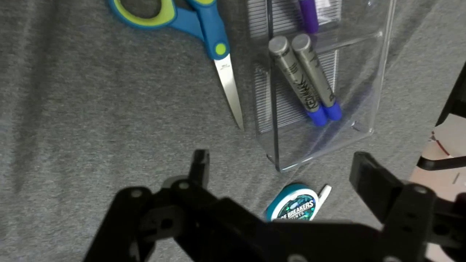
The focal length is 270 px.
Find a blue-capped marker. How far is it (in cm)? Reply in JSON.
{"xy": [280, 50], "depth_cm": 19.1}
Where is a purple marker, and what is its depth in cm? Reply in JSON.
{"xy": [311, 24], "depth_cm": 25.6}
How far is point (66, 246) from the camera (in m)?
0.271
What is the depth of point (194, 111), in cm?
26.7
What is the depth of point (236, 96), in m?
0.275
